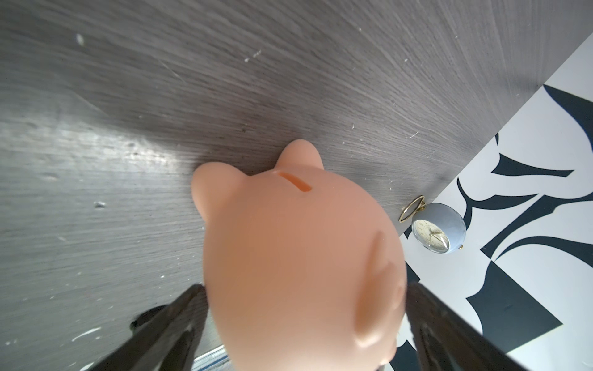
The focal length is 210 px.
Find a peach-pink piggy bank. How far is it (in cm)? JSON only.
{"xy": [318, 279], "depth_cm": 7.6}
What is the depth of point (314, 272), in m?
0.08
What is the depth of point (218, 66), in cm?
9.2
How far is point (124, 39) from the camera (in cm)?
7.2
